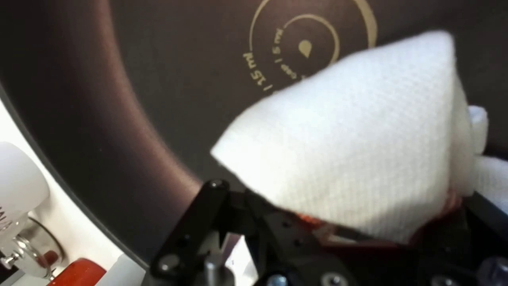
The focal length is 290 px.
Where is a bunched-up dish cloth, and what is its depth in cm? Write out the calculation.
Position in the image: (357, 139)
Endpoints: (271, 202), (467, 103)
Size in pixels = √((467 - 271)² + (202 - 103)²) = 220 px
Actual size ≈ 8.4 cm
Distance from the camera = focal length × actual size / size in pixels = 290 × 8.4 / 220 = 11.1 cm
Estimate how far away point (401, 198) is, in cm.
10.7
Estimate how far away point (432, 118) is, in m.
0.104
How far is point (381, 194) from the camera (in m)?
0.108
